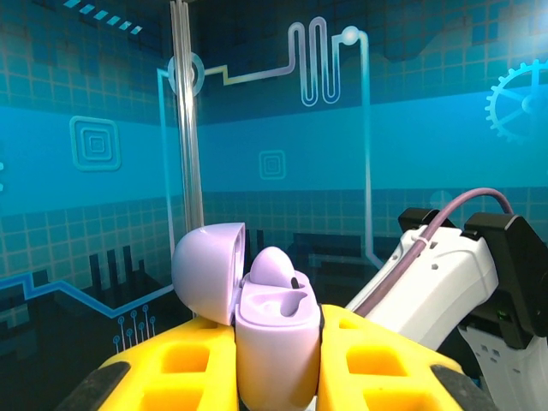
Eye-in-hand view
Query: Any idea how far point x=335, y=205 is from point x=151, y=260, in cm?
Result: About 49.0 cm
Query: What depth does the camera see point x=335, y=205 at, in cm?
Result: About 80.4 cm
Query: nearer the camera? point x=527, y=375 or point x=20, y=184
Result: Point x=527, y=375
